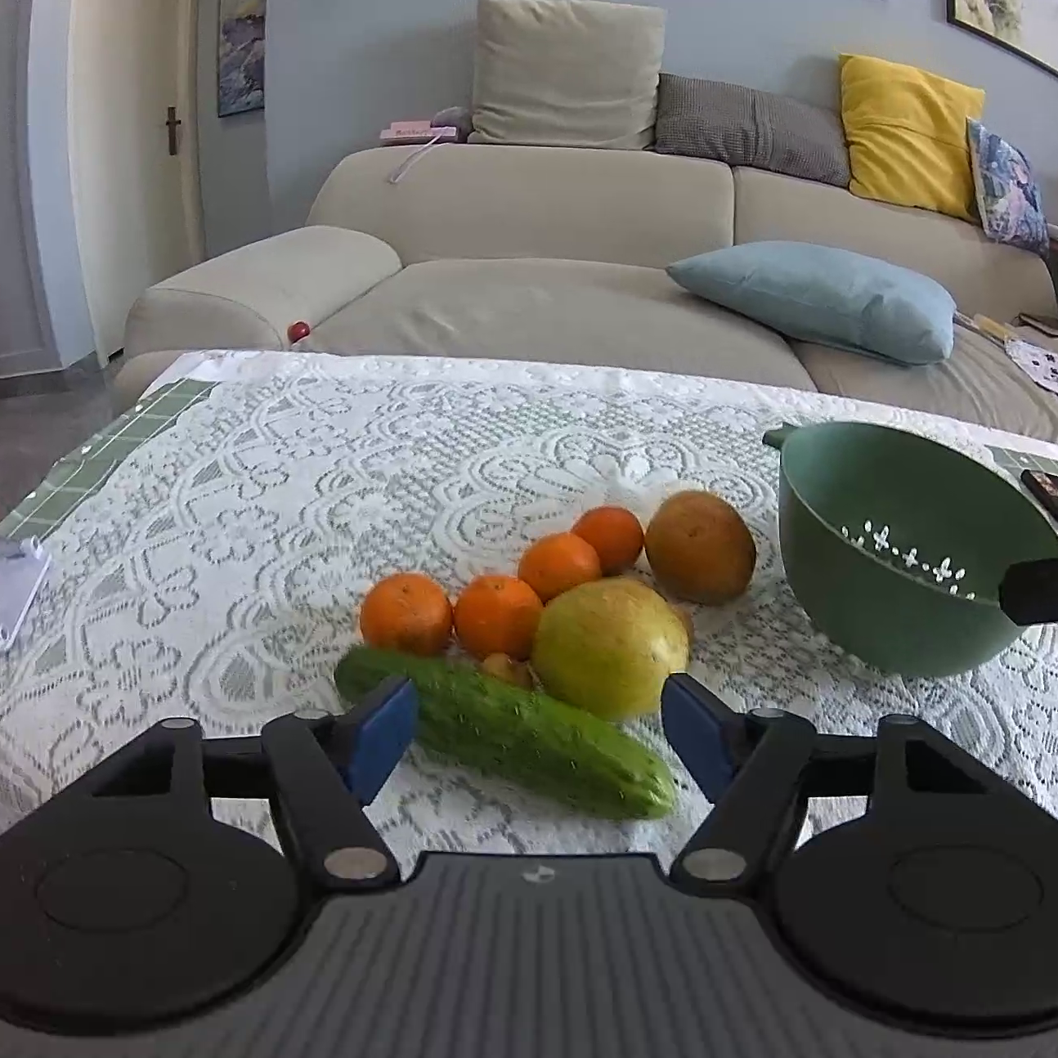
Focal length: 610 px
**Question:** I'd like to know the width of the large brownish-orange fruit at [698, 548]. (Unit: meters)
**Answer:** 0.063 meters

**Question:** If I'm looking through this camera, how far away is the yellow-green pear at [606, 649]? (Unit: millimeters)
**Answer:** 249 millimeters

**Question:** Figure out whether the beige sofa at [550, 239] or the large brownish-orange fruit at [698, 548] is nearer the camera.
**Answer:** the large brownish-orange fruit

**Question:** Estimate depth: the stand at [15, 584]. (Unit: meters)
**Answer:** 0.318 meters

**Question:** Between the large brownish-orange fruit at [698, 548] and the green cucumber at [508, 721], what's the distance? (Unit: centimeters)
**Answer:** 14.9 centimeters

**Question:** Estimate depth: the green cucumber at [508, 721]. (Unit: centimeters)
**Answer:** 23.6 centimeters

